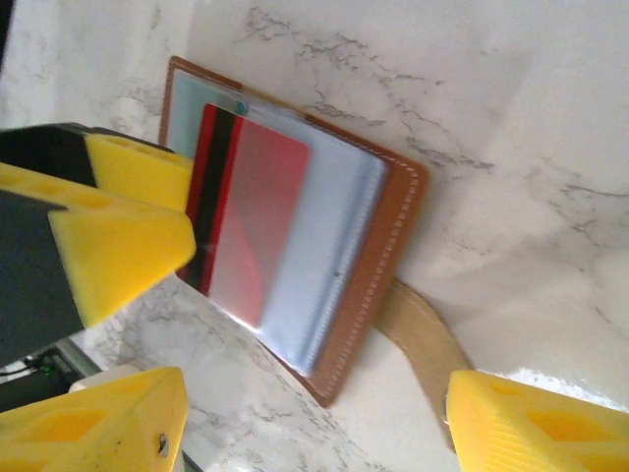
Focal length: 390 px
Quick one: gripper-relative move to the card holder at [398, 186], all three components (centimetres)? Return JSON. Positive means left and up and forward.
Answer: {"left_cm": -2.6, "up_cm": 3.5, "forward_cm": 5.2}
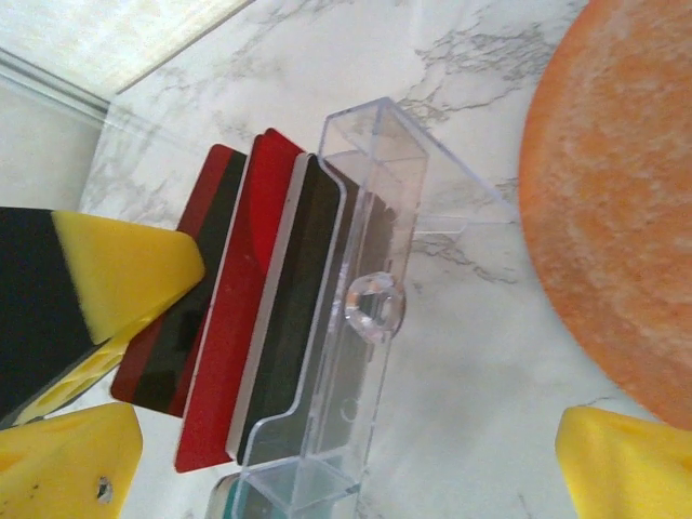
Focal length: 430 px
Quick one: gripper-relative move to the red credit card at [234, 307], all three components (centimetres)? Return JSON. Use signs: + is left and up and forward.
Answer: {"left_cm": 3.0, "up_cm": 1.4, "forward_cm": 2.7}
